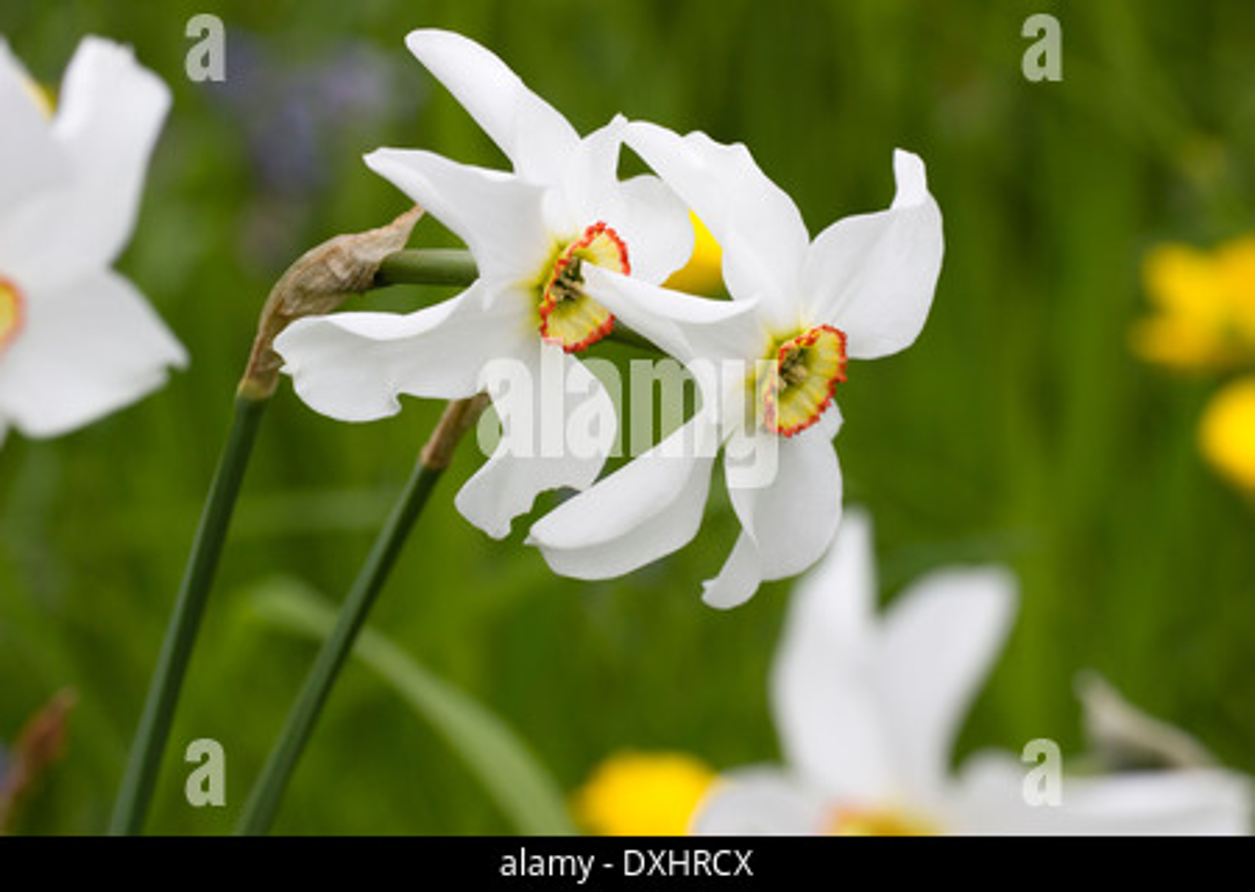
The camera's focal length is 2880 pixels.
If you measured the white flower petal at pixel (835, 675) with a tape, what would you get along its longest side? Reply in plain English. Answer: 35 mm, roughly.
